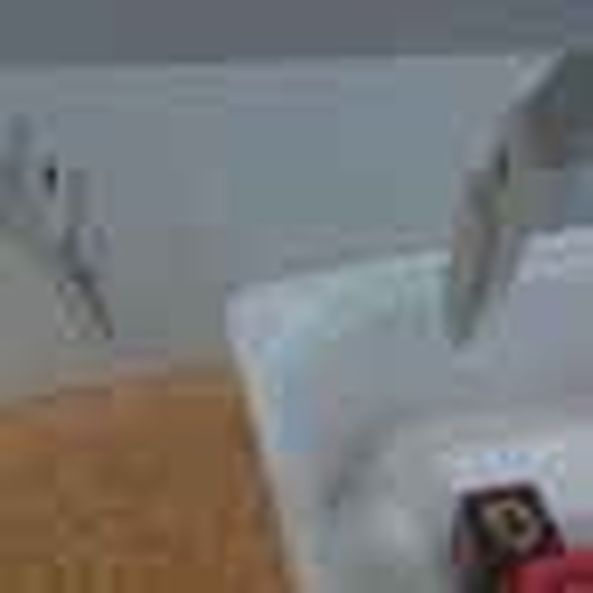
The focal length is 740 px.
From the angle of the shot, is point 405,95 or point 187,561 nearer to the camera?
point 187,561

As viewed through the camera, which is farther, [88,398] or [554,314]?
[88,398]

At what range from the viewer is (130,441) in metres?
0.388

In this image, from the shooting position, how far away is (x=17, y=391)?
1.360ft

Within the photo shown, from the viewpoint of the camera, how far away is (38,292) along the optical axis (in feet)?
1.274

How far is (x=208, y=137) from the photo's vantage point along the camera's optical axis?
0.376m

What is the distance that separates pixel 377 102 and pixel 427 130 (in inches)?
1.37

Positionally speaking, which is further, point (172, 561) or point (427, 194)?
point (427, 194)

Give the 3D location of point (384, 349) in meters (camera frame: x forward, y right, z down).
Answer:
(0.354, 0.039, 0.025)

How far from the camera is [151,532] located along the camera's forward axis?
348 millimetres

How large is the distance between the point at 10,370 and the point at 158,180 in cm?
13.5

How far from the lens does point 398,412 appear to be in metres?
0.386

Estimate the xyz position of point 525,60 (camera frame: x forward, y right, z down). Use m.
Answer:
(0.398, 0.118, -0.126)

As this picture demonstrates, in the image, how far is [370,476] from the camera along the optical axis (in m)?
0.371

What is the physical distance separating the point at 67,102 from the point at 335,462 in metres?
0.216

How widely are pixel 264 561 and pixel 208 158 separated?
0.199 metres

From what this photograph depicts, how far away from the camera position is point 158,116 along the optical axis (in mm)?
363

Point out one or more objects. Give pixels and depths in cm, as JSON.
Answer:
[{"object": "tray", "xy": [328, 384], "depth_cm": 33.7}]
